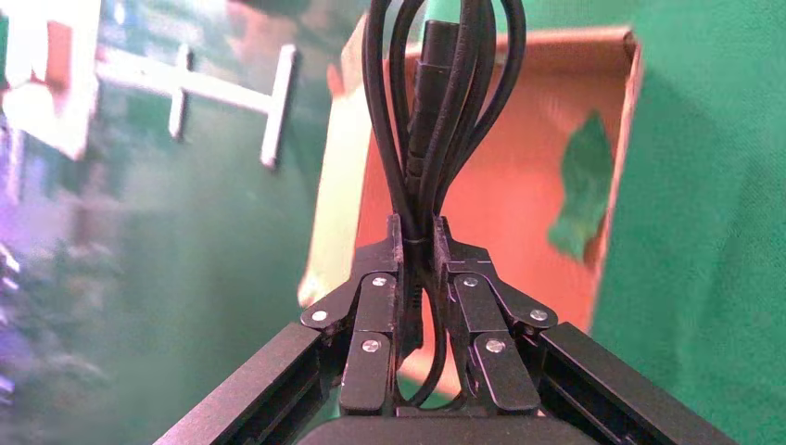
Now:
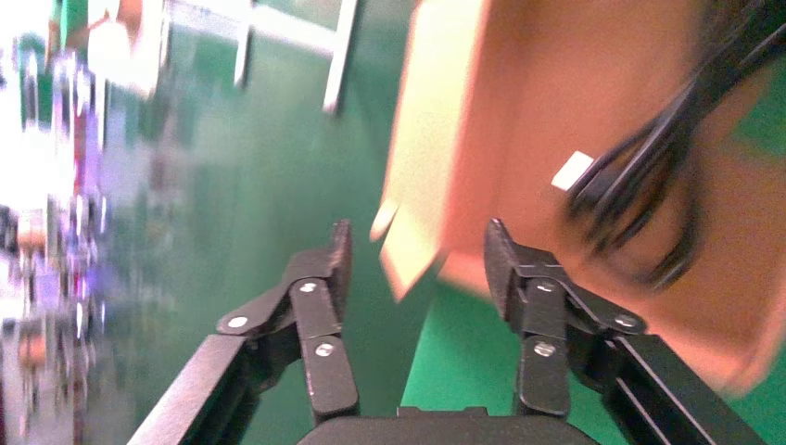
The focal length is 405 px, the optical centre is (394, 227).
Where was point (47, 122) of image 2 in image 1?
out of view
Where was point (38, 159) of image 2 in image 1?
out of view
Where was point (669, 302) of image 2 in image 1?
hidden
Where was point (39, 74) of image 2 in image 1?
out of view
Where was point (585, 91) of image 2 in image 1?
hidden
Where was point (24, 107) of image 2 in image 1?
out of view
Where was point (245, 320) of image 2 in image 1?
on the gripper
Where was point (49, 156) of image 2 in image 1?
out of view
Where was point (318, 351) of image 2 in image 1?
on the gripper
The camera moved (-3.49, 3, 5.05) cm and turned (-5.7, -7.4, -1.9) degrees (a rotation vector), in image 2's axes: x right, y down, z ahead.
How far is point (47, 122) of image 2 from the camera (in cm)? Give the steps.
Same point in image 1: out of view, so can't triangulate
Estimated depth: about 264.4 cm
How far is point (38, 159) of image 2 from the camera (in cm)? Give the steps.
Same point in image 1: out of view, so can't triangulate
Estimated depth: about 267.5 cm
